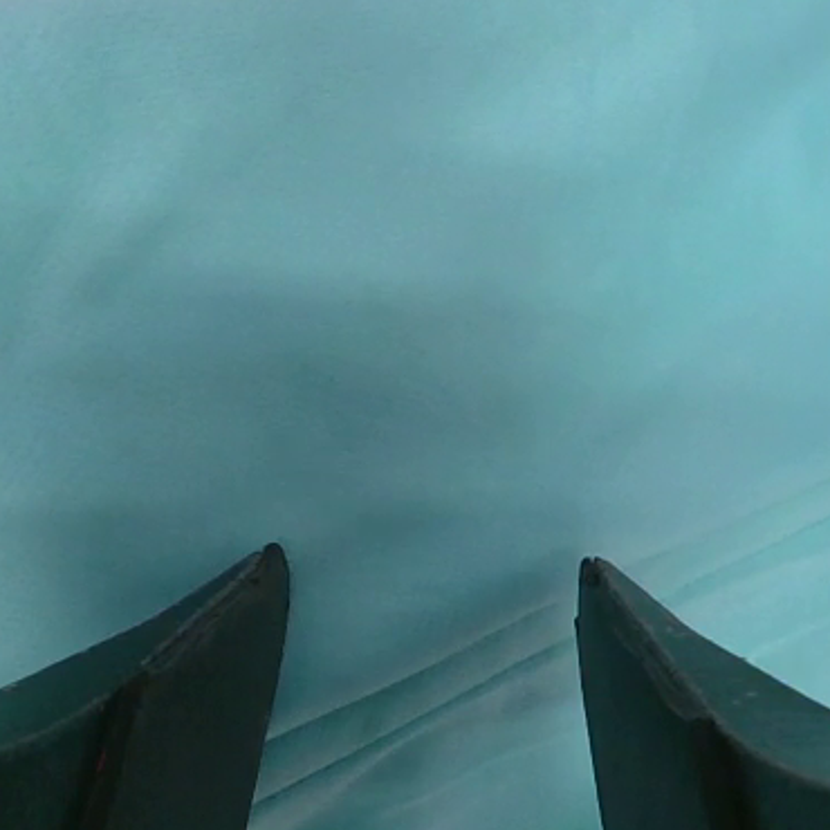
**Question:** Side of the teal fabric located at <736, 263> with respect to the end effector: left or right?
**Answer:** Right

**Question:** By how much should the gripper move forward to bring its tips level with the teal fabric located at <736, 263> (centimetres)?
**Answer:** 7.4 cm

